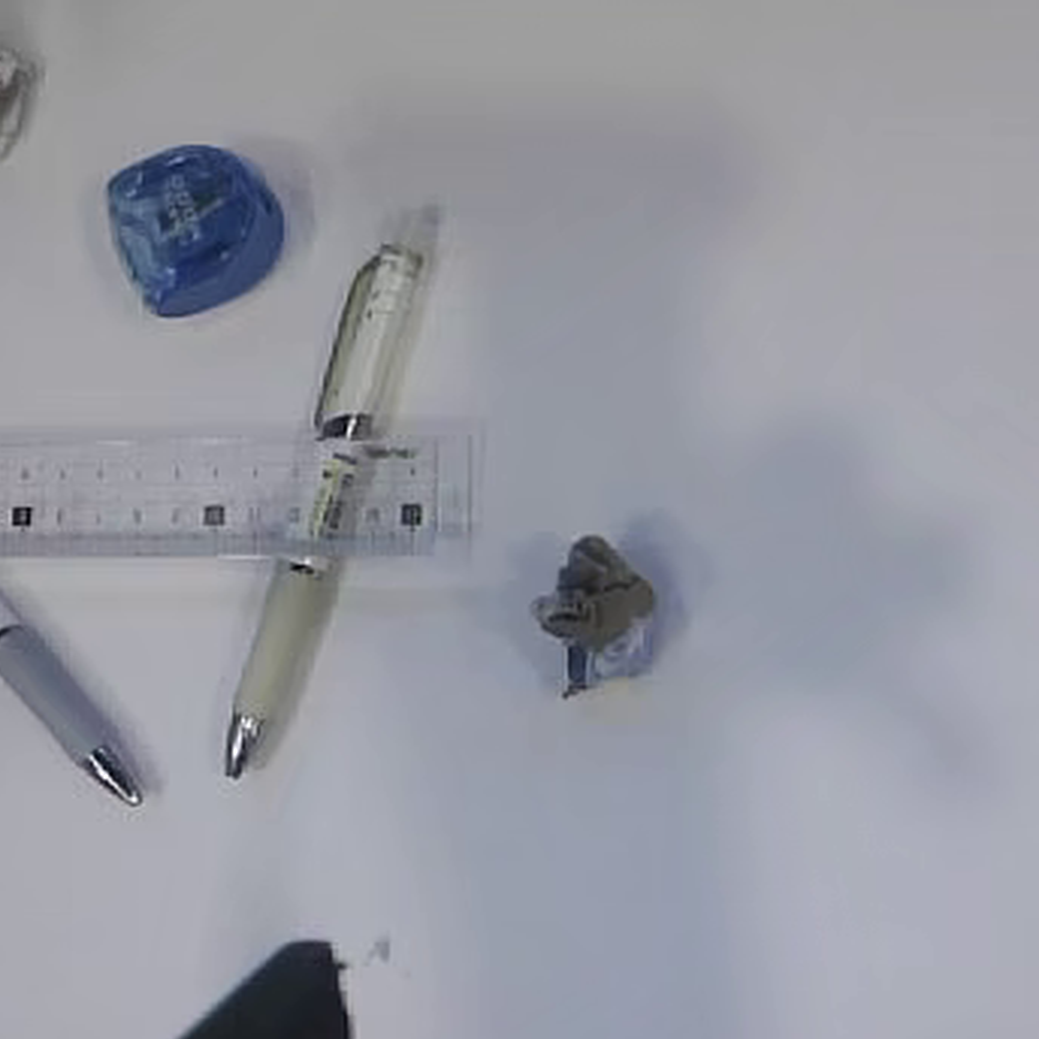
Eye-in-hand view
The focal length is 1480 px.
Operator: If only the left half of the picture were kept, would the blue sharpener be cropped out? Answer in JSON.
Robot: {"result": "no"}
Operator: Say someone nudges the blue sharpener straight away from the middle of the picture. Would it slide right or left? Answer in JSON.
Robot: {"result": "left"}
